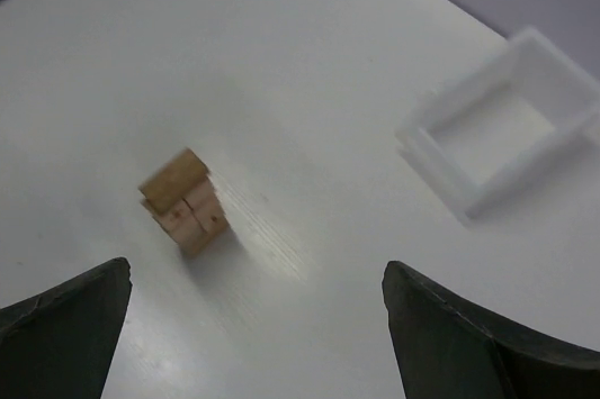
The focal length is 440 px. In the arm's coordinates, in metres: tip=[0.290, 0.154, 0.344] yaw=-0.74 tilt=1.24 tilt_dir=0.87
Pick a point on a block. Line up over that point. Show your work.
Block: at (186, 171)
Going straight down, the gripper lands at: (304, 345)
Error right in the image ≈ -0.096 m
Error up in the image ≈ 0.140 m
Image right, in the arm's axes = (cos(yaw), sin(yaw)) = (cos(-0.74), sin(-0.74)) = (0.738, -0.674)
Image up, in the arm's axes = (-sin(yaw), cos(yaw)) = (0.674, 0.738)
Move = error right × image right + error up × image up = -0.096 × (0.738, -0.674) + 0.140 × (0.674, 0.738) = (0.024, 0.168) m
Goal = tip + move = (0.290, 0.154) + (0.024, 0.168) = (0.314, 0.322) m
Length of the move = √(0.024² + 0.168²) = 0.170 m
Lined up to begin with (within 0.02 m)? 0.170 ≥ 0.02, so no
